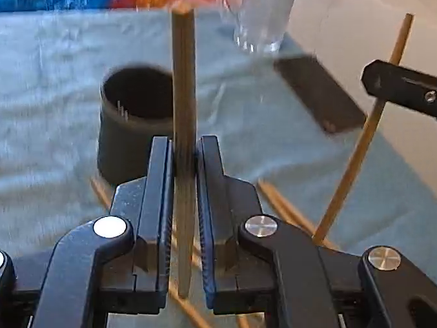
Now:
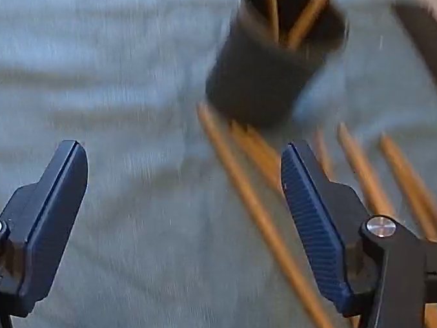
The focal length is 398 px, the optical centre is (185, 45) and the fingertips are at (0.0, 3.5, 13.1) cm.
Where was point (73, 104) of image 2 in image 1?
out of view
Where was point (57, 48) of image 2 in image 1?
out of view
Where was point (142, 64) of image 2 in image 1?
[46, 151]
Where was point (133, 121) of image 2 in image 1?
[41, 196]
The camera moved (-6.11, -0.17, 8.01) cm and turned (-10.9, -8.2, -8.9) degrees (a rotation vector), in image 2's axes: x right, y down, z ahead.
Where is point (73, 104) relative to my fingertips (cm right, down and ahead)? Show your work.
In image 1: out of view, so can't triangulate
Depth by eye ≈ 29.1 cm
Right of the camera ≈ -8.5 cm
Down from the camera ≈ 4.5 cm
Offset = (right, down, depth) - fingertips = (-8.5, 4.5, 29.1) - (0.0, 3.5, 13.1) = (-8.5, 1.0, 16.0) cm
Would the fingertips close on that exact spot? no
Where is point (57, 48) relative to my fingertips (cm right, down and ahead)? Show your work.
In image 1: out of view, so can't triangulate
Depth by eye ≈ 32.7 cm
Right of the camera ≈ -10.9 cm
Down from the camera ≈ 0.3 cm
Offset = (right, down, depth) - fingertips = (-10.9, 0.3, 32.7) - (0.0, 3.5, 13.1) = (-10.9, -3.2, 19.6) cm
Would the fingertips close on that exact spot? no
